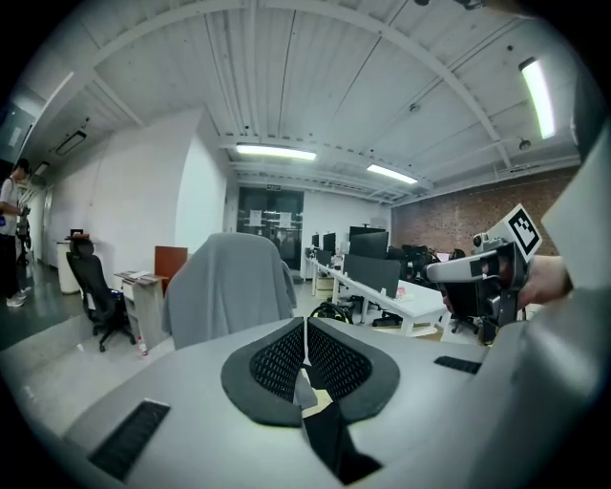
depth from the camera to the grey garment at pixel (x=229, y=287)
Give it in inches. About 16.6 in.
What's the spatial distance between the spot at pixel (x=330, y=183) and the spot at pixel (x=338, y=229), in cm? About 137.7 cm.
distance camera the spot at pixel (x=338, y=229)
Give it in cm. About 432.2 cm.
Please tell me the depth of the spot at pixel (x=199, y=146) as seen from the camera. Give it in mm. About 1440 mm.
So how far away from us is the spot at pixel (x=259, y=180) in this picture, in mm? About 3588 mm.
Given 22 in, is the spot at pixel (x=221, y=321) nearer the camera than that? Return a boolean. True
